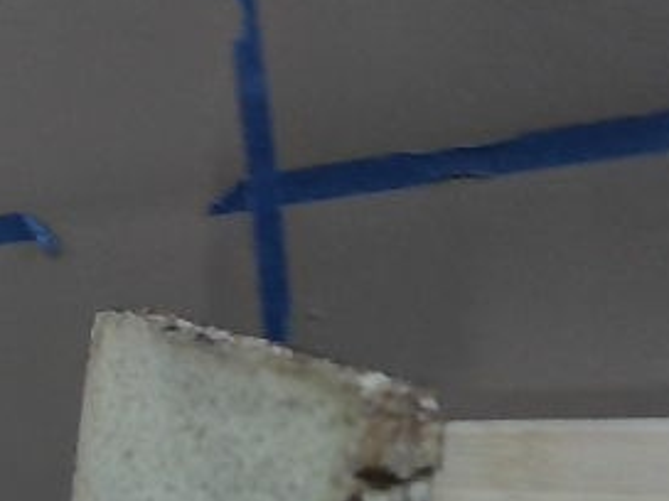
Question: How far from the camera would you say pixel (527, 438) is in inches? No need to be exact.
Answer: 11 inches.

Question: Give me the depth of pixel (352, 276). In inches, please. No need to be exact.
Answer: 13 inches.

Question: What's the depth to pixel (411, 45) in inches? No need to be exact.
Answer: 12 inches.

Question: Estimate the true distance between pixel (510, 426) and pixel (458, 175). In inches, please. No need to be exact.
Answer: 3 inches.

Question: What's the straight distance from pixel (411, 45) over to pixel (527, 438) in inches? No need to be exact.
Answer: 4 inches.

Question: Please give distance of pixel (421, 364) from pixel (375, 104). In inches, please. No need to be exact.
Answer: 3 inches.

